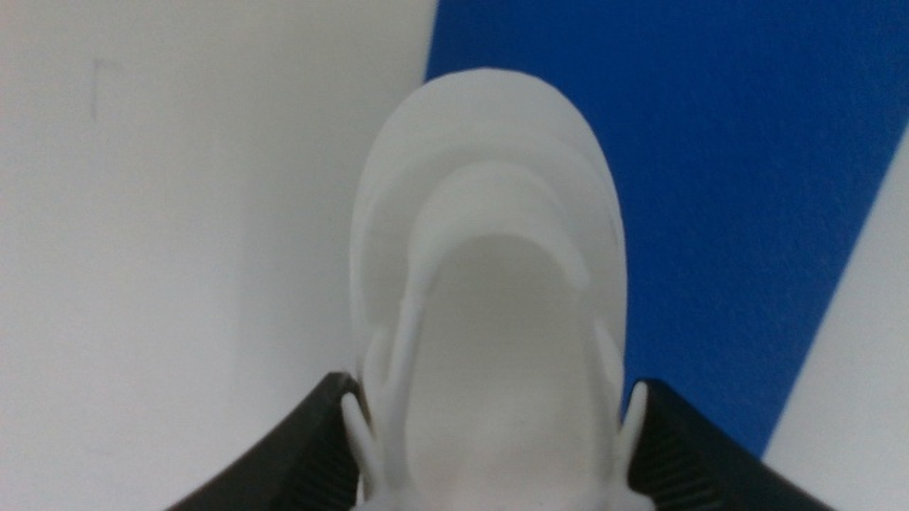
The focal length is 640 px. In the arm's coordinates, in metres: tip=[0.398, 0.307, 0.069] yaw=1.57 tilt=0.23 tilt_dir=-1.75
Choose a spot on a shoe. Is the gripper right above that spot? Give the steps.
Shoe: pixel (490, 325)
Where the gripper would land: (496, 407)
Error right in the picture ≈ -0.003 m
Error up in the picture ≈ 0.015 m
Picture right, in the arm's axes = (cos(yaw), sin(yaw)) = (cos(1.57), sin(1.57)) = (0.001, 1.000)
Picture up, in the arm's axes = (-sin(yaw), cos(yaw)) = (-1.000, 0.001)
Move = error right × picture right + error up × picture up = -0.003 × (0.001, 1.000) + 0.015 × (-1.000, 0.001) = (-0.015, -0.003) m
Target = tip + move = (0.398, 0.307) + (-0.015, -0.003) = (0.383, 0.304) m
Length of the move = √((-0.015)² + (-0.003)²) = 0.015 m
Lined up (within 0.02 m)? 0.015 < 0.02, so yes
